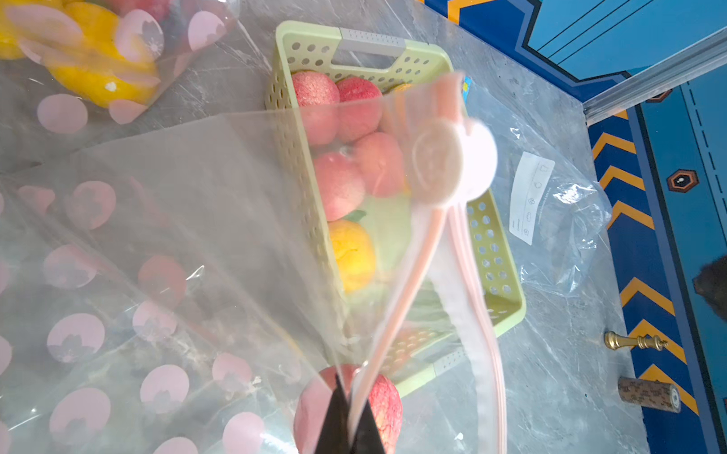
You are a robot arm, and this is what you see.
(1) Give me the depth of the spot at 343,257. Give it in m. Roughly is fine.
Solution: ~0.28 meters
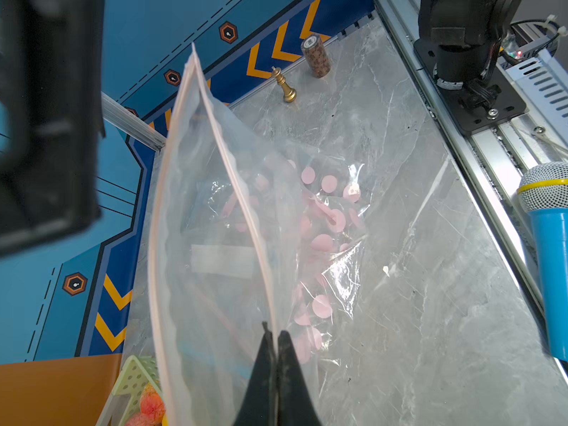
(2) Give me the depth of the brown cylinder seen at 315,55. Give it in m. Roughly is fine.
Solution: ~0.47 meters
